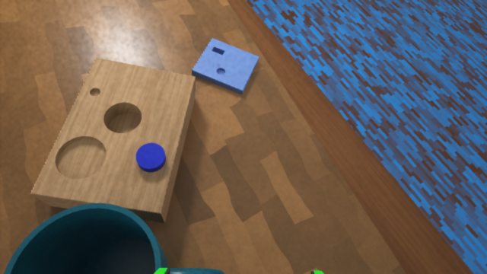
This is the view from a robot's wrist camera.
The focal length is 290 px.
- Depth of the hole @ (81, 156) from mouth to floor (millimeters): 6 millimeters
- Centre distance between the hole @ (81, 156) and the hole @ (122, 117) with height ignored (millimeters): 48 millimeters
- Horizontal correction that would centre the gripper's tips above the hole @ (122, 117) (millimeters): 162 millimeters
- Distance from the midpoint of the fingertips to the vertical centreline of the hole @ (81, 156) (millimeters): 150 millimeters
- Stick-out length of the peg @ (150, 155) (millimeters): 8 millimeters
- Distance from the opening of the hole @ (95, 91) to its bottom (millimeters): 4 millimeters
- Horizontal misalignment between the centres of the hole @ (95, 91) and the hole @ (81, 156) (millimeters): 66 millimeters
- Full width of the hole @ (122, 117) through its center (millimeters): 32 millimeters
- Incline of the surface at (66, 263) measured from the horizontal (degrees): 88°
